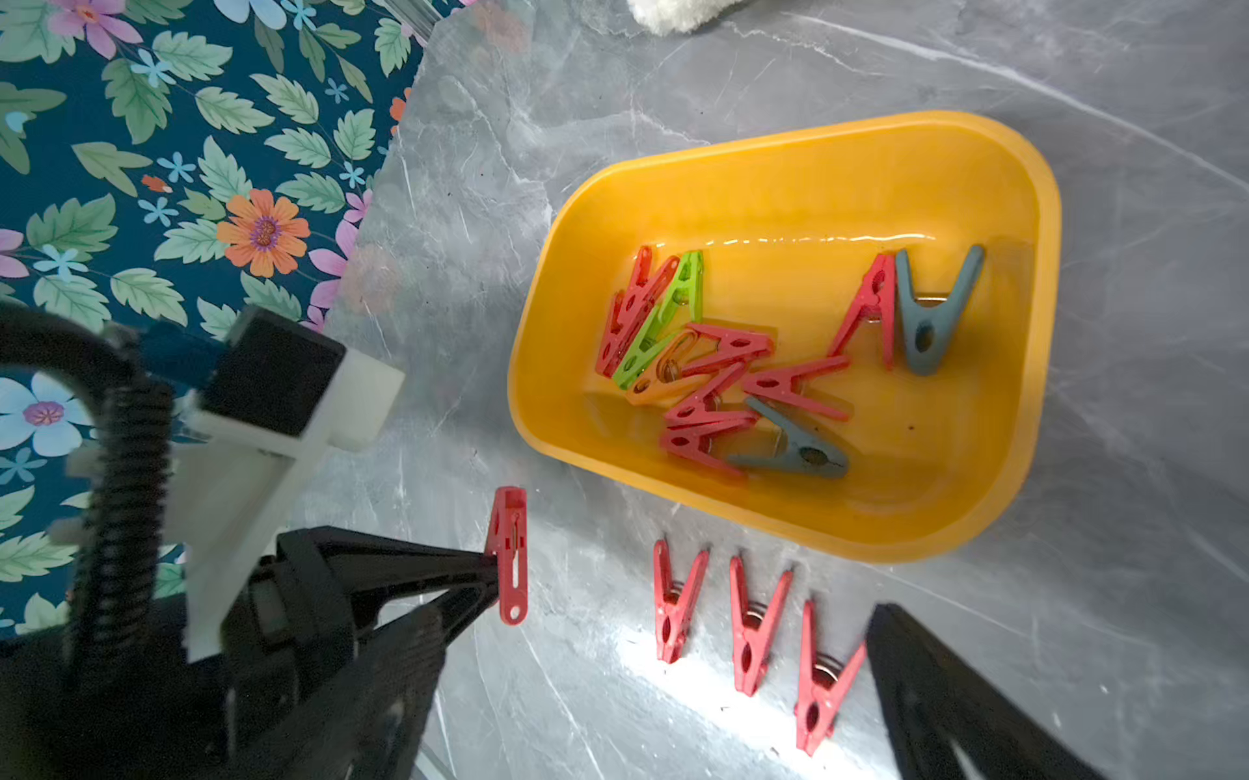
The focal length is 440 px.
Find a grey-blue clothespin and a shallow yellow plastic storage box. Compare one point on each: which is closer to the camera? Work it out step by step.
Grey-blue clothespin: at (930, 323), depth: about 20.0 cm
Shallow yellow plastic storage box: at (791, 207), depth: about 23.5 cm
Comparison: 20.0 < 23.5
Closer: grey-blue clothespin
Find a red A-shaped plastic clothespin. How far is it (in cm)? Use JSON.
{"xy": [821, 689], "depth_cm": 18.8}
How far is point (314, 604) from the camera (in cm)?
13.2
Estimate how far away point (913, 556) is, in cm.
13.8
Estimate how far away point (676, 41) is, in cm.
35.6
